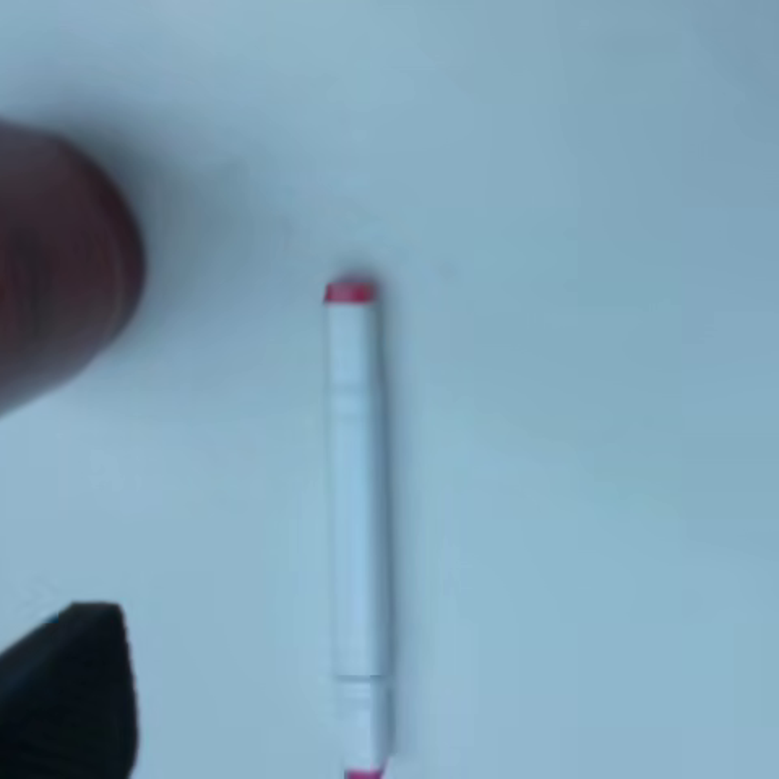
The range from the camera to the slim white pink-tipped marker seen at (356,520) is twenty-eight centimetres.
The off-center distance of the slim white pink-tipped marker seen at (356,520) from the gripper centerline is four centimetres to the left.
